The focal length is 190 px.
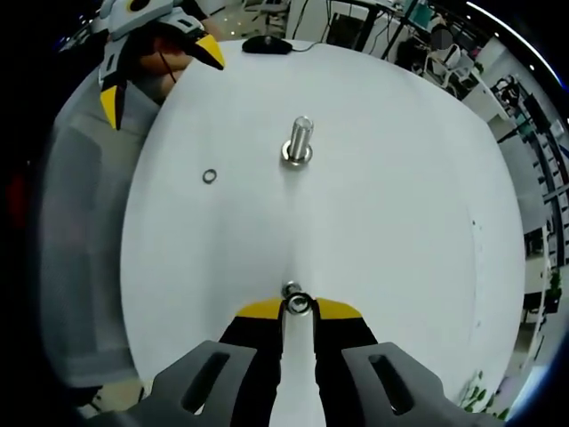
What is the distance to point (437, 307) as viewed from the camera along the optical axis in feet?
0.634

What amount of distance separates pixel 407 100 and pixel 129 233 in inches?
21.88

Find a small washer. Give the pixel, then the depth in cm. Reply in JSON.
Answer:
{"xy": [297, 305], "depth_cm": 12.5}

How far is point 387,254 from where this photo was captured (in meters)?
0.204

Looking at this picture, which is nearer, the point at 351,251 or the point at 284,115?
the point at 351,251

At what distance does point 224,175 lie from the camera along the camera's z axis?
20.6 centimetres

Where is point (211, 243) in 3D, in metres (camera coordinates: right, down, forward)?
(-0.084, 0.027, 0.185)

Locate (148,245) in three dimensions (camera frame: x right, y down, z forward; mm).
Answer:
(-167, 33, 174)

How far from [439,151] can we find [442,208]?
13.1cm

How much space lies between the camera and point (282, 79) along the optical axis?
264 mm

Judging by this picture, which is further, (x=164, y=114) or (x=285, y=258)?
(x=164, y=114)

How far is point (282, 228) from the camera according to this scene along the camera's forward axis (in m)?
0.198

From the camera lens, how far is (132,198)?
7.27 inches

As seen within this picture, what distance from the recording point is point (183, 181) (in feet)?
0.651

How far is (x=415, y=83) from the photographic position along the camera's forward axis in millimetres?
343

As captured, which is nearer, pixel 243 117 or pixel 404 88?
pixel 243 117

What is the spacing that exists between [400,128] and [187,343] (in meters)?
0.445

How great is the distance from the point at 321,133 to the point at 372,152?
0.257 ft
